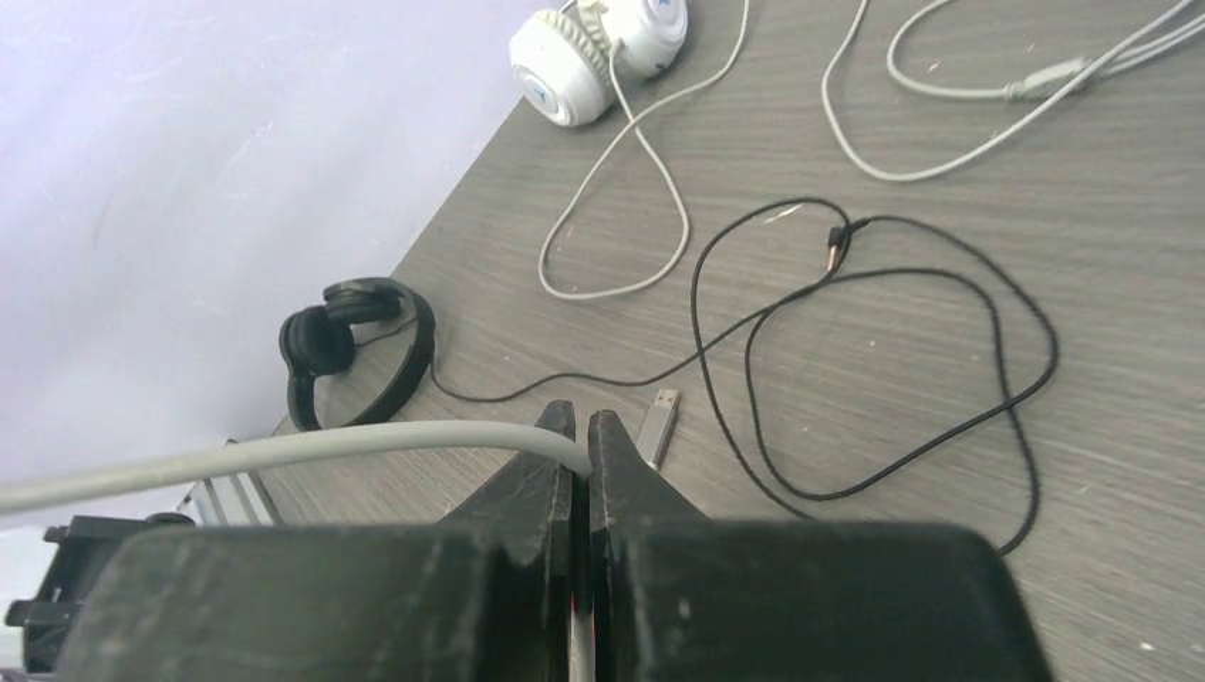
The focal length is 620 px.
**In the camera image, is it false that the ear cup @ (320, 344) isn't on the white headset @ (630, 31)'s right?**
no

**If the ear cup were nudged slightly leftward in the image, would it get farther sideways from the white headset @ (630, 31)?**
yes

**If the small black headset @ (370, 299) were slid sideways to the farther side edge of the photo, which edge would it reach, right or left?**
right

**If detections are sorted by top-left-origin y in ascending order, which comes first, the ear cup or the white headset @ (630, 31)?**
the white headset

